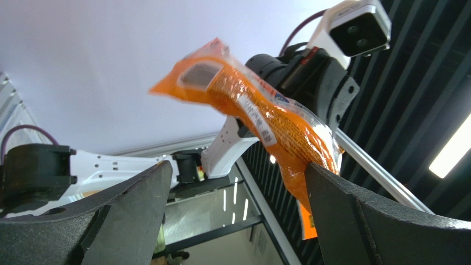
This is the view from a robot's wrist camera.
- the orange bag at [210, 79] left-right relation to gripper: Left
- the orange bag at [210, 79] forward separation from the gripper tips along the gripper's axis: 36 mm
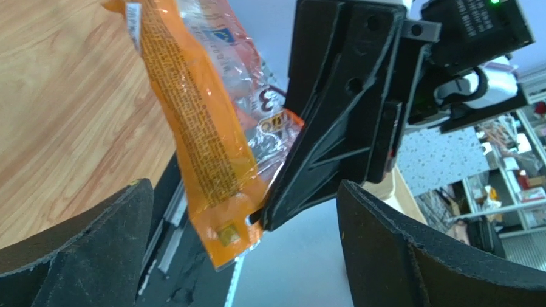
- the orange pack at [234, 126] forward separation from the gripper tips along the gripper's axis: 42 mm
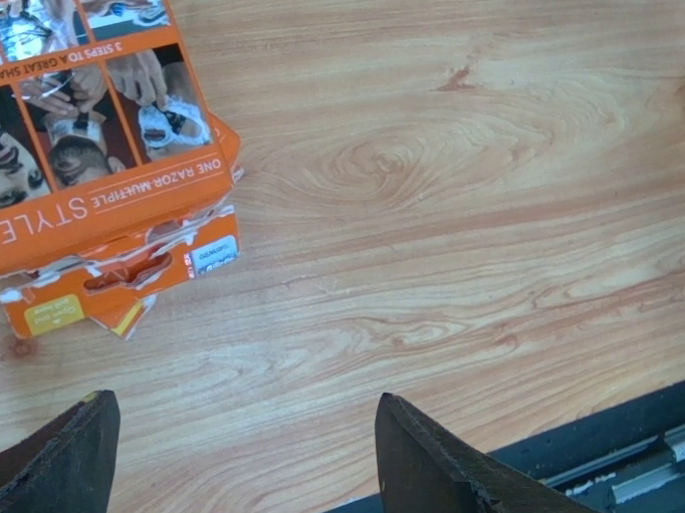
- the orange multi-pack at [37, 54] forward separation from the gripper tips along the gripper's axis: 136 mm
